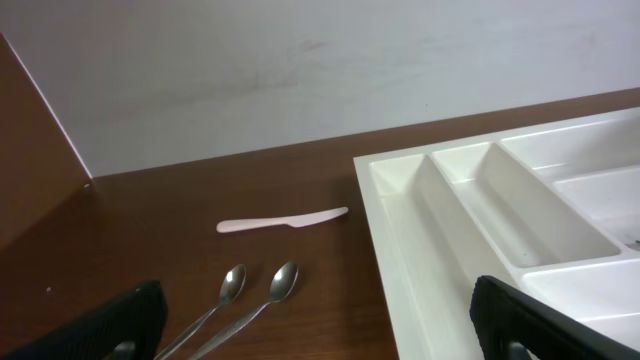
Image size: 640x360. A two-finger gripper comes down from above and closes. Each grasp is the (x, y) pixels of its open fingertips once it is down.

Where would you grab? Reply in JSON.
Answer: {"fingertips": [[266, 298], [305, 265]]}

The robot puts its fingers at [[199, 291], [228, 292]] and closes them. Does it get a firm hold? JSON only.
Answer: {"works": false, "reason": "slips"}

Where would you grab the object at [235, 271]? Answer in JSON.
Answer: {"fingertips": [[219, 281], [246, 282]]}

